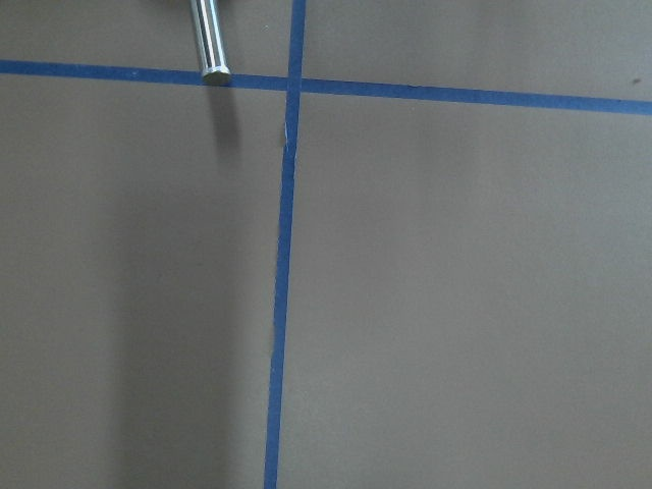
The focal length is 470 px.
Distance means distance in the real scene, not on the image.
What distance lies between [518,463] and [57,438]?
351 mm

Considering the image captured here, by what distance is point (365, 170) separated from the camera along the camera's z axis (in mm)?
354

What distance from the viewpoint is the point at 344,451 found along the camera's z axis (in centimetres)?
35.9

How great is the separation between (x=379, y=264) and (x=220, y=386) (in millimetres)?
151

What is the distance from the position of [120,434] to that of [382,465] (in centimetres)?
20.0

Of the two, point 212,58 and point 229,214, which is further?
point 229,214

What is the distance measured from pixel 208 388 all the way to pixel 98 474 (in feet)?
0.35

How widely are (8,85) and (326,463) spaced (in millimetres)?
370

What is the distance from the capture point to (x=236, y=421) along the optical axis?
1.170 feet

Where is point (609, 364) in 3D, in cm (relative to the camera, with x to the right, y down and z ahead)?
(21.8, 9.3, 36.2)

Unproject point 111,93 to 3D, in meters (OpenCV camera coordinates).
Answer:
(-0.160, -0.111, 0.349)

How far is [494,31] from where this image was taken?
0.35 meters

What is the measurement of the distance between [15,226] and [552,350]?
0.42m

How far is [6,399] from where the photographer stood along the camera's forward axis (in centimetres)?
35.2

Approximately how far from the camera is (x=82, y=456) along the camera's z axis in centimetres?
35.4

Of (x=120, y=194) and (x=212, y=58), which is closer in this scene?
(x=212, y=58)

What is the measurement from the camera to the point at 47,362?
35.2 cm

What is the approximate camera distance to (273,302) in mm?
355

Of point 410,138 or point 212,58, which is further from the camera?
point 410,138

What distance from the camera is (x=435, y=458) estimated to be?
1.183 ft

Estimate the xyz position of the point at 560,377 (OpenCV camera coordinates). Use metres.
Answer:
(0.179, 0.103, 0.361)
